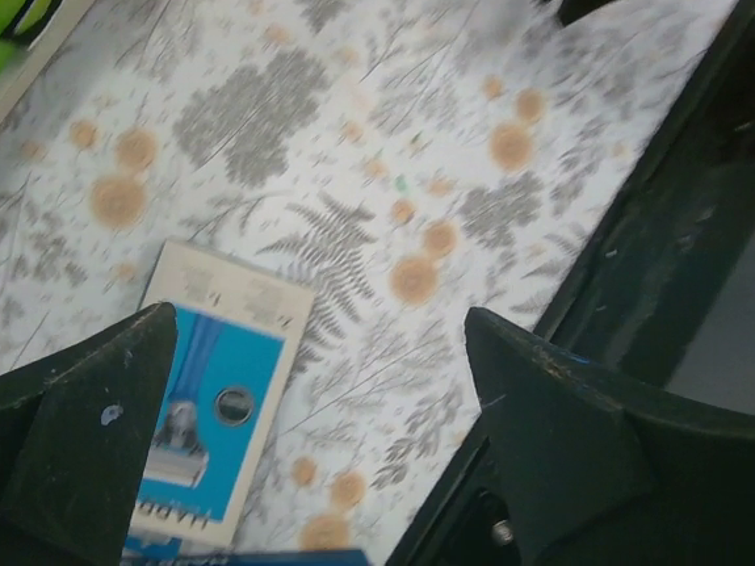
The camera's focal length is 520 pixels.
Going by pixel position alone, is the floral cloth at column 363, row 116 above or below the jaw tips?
Above.
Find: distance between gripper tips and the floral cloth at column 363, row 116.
About 0.303 meters.
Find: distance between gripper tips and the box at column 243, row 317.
About 0.218 meters.
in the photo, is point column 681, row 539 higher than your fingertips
No.
